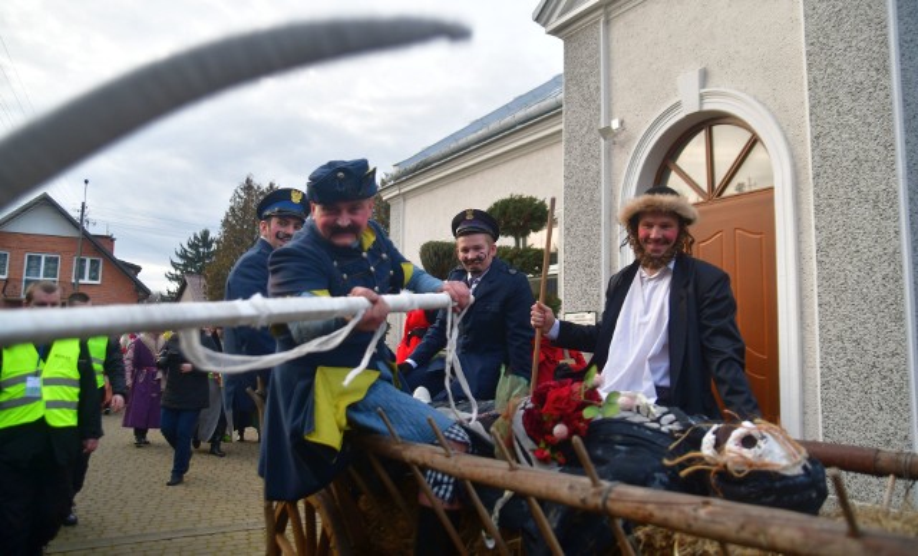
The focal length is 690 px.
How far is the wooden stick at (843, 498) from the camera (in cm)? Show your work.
Edges: (833, 468), (856, 537)
Actual size ≈ 12.0 cm
Size in the image = √((856 − 833)² + (537 − 468)²) = 73 px
Distance = focal length × actual size ÷ size in the image = 690 × 12.0 ÷ 73 = 113.4 cm
